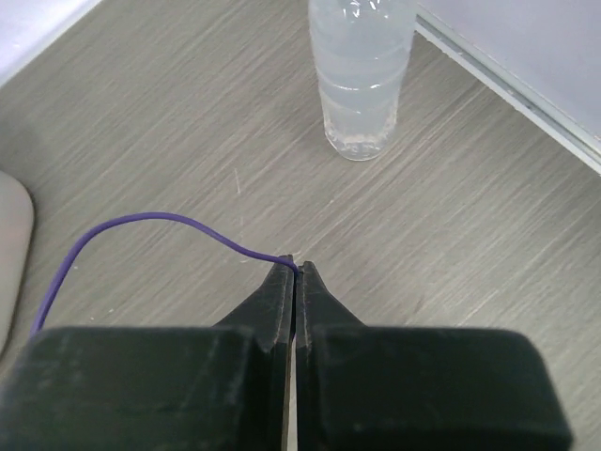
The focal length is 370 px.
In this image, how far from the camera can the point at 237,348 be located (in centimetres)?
3.9

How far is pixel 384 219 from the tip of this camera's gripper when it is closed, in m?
0.200

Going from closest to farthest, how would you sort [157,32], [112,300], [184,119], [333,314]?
[333,314], [112,300], [184,119], [157,32]

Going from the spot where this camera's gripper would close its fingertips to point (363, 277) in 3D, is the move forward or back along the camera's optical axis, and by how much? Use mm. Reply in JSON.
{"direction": "forward", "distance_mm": 174}

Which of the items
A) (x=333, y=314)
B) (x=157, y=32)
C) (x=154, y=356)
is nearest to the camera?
(x=154, y=356)

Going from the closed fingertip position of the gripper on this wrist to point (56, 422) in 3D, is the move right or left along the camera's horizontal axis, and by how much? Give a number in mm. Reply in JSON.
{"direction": "left", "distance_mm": 17}

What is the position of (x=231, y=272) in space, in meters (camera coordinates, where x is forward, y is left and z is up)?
(0.346, 0.066, -0.045)

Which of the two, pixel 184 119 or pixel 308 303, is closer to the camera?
pixel 308 303

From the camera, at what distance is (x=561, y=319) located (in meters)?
0.289

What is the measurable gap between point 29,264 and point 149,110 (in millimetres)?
209

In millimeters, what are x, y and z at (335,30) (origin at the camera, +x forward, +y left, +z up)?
(204, -19, 109)

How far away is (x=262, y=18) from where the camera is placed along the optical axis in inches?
16.07

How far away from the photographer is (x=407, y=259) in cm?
32.0

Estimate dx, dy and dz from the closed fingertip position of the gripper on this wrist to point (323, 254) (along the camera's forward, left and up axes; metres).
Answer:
(0.185, -0.022, -0.008)

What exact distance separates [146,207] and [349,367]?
38.4cm

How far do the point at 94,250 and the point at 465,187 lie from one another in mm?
368

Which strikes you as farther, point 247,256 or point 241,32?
point 241,32

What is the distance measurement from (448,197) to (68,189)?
0.395 metres

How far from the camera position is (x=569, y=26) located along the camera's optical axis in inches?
11.82

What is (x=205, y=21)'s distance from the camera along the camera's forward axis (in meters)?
0.422

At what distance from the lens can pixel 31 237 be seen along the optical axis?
0.394 metres

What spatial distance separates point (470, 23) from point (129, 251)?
41.9cm

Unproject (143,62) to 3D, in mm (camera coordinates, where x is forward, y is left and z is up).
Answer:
(425, 185, 189)

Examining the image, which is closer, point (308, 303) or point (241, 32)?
point (308, 303)

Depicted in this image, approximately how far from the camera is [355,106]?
0.261 metres

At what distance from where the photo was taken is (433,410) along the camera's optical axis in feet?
0.100

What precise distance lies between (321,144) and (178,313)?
0.212 m
